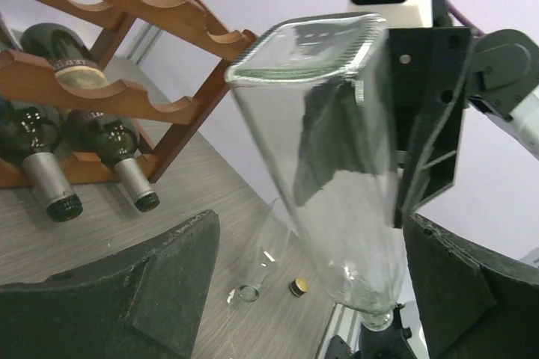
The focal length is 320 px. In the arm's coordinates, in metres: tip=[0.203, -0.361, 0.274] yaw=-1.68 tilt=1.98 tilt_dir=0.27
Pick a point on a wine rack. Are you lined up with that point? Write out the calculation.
Wine rack: at (183, 16)
Where the gripper would land if lowered vertically: (311, 220)
Offset right in the image ≈ -0.173 m
Offset up in the image ≈ 0.208 m
Image right, in the arm's axes = (cos(yaw), sin(yaw)) = (cos(-1.68), sin(-1.68)) = (-0.109, -0.994)
Image up, in the arm's axes = (-sin(yaw), cos(yaw)) = (0.994, -0.109)
Move = offset right × image right + offset up × image up = -0.173 × (-0.109, -0.994) + 0.208 × (0.994, -0.109) = (0.226, 0.149) m
New position = tip + move = (0.203, -0.361) + (0.226, 0.149) = (0.429, -0.212) m
Distance to move = √(0.226² + 0.149²) = 0.271 m
Lined up (within 0.02 m)? 0.271 ≥ 0.02, so no
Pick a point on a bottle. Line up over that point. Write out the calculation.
Bottle: at (101, 132)
Where the gripper would land if lowered vertically: (311, 220)
Offset right in the image ≈ -0.199 m
Offset up in the image ≈ 0.265 m
Image right, in the arm's axes = (cos(yaw), sin(yaw)) = (cos(-1.68), sin(-1.68)) = (-0.109, -0.994)
Image up, in the arm's axes = (-sin(yaw), cos(yaw)) = (0.994, -0.109)
Move = offset right × image right + offset up × image up = -0.199 × (-0.109, -0.994) + 0.265 × (0.994, -0.109) = (0.285, 0.169) m
New position = tip + move = (0.203, -0.361) + (0.285, 0.169) = (0.488, -0.192) m
Distance to move = √(0.285² + 0.169²) = 0.331 m
Lined up to begin with (within 0.02 m)? 0.331 ≥ 0.02, so no
